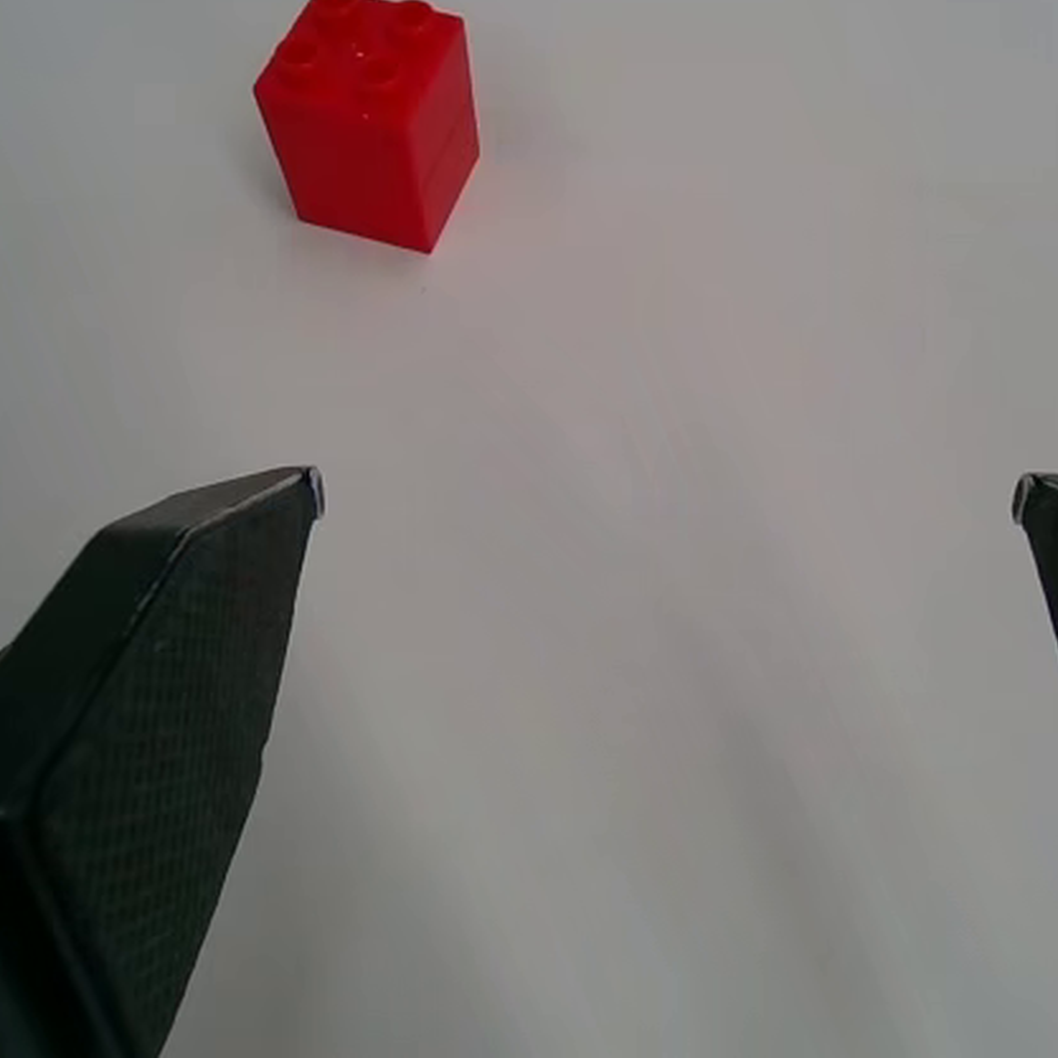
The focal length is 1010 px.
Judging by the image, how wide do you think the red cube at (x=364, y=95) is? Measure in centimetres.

4.7

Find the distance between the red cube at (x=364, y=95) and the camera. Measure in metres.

0.184

